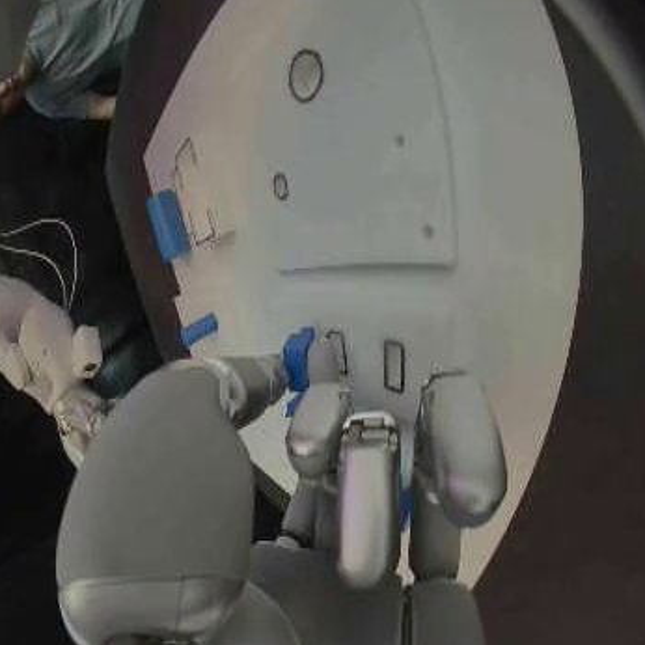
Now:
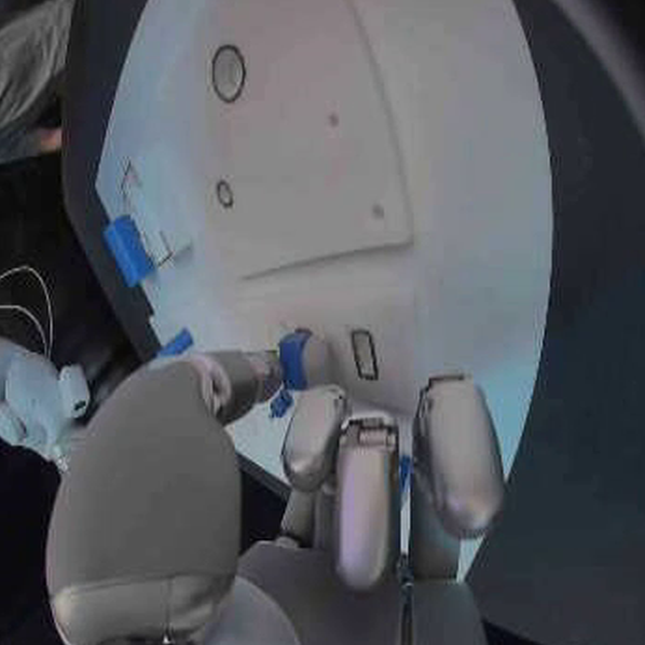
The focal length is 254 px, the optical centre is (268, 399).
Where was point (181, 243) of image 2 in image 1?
[225, 227]
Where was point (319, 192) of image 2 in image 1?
[375, 203]
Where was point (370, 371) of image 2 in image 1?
[396, 384]
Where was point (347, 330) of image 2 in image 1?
[380, 340]
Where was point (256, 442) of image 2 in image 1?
[265, 444]
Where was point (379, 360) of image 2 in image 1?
[407, 374]
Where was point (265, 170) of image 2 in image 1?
[326, 172]
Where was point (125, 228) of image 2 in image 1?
[168, 203]
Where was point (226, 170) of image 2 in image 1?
[286, 165]
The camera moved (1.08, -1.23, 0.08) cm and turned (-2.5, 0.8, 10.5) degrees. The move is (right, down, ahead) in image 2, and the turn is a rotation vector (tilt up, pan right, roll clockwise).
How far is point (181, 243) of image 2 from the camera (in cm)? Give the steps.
Same point in image 1: (225, 227)
Lens distortion: too large to triangulate
Depth: about 16.8 cm
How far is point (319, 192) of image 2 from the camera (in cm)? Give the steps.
Same point in image 1: (375, 203)
Lens distortion: too large to triangulate
Depth: about 8.6 cm
